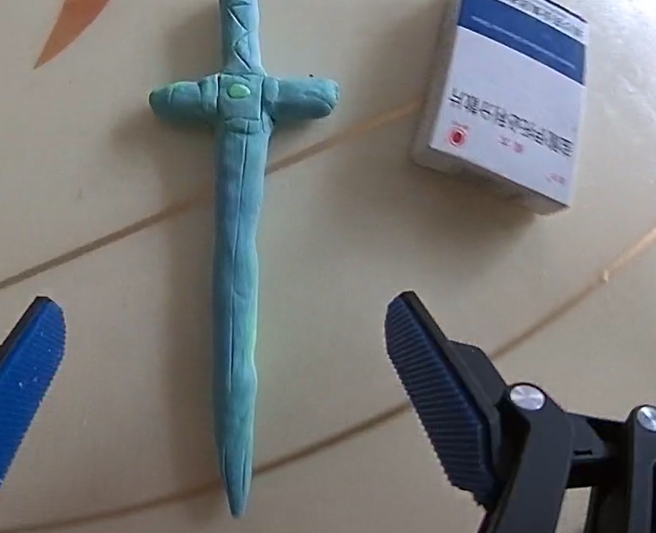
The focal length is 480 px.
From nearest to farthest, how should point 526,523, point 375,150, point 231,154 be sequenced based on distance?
point 526,523 < point 231,154 < point 375,150

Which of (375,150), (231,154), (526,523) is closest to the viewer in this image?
(526,523)

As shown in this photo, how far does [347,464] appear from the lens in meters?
0.171

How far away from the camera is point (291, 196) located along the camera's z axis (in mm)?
170

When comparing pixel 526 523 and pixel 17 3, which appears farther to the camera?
pixel 17 3

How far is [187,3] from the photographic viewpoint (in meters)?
0.166

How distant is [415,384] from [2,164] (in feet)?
0.548

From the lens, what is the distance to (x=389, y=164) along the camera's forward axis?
0.574ft

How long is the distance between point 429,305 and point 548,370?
0.063 metres

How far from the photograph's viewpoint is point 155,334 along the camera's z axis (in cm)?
16.2

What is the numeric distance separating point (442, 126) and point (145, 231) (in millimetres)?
110

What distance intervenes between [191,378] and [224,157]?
0.078 metres

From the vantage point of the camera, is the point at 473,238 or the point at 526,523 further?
the point at 473,238

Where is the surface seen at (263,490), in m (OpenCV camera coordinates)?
(-0.020, 0.085, 0.167)

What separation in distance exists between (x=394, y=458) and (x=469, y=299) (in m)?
0.065

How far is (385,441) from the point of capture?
0.567 feet

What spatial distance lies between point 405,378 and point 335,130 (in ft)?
0.321

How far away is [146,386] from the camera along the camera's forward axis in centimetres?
16.1

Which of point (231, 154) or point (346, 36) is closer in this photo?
point (231, 154)

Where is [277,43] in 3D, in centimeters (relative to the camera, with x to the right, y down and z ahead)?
(-1.7, -8.5, 17.0)

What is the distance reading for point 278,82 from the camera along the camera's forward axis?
0.155m

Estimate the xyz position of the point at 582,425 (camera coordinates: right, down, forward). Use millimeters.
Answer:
(51, 32, 81)

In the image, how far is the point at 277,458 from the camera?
16.7cm
